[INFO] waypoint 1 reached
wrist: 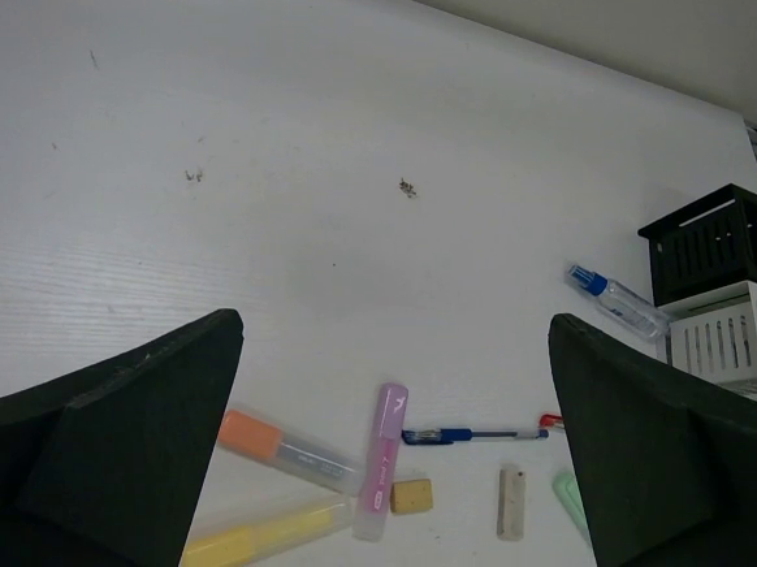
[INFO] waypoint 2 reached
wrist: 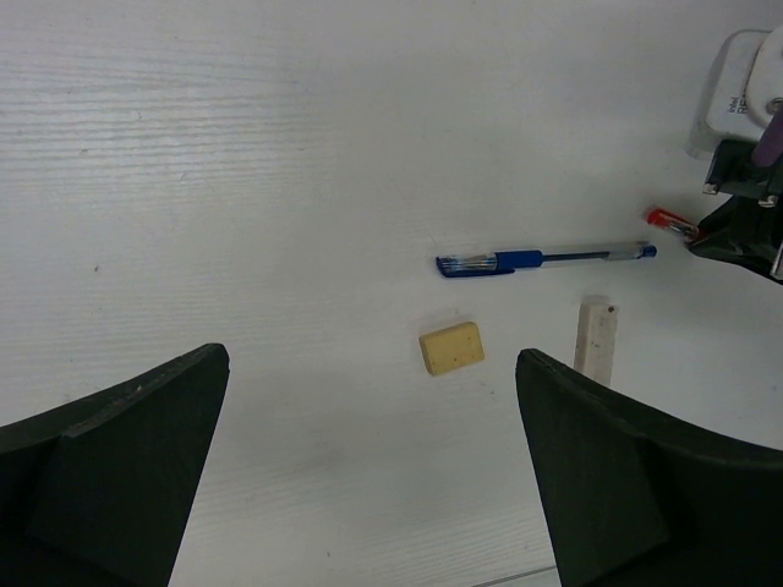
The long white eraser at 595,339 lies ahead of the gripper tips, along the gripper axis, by 8.5 cm.
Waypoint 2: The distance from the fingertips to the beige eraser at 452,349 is 12.4 cm.
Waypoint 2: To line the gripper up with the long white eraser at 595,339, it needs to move 13.2 cm right.
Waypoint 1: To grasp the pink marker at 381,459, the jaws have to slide left.
